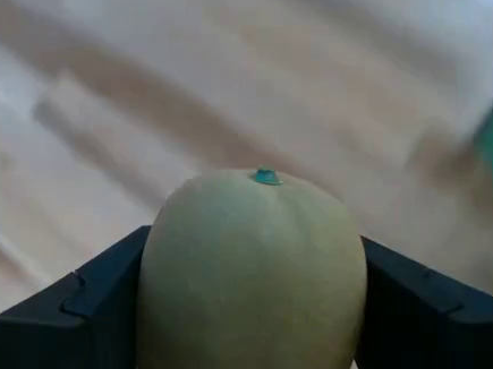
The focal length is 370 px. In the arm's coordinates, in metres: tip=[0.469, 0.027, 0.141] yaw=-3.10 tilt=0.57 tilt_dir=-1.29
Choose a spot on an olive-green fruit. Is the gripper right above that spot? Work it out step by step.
Olive-green fruit: at (253, 275)
Spot straight below the gripper: (244, 237)
Gap right in the image ≈ 0.004 m
Gap up in the image ≈ -0.008 m
Image right, in the arm's axes = (cos(yaw), sin(yaw)) = (cos(-3.10), sin(-3.10)) = (-0.999, -0.042)
Image up, in the arm's axes = (-sin(yaw), cos(yaw)) = (0.042, -0.999)
Move = gap right * image right + gap up * image up = 0.004 * (-0.999, -0.042) + (-0.008) * (0.042, -0.999) = (-0.004, 0.008) m
Target = tip + move = (0.469, 0.027) + (-0.004, 0.008) = (0.465, 0.035) m
Distance to move = sqrt((-0.004)^2 + 0.008^2) = 0.009 m
Lined up (within 0.02 m)? 0.009 < 0.02, so yes
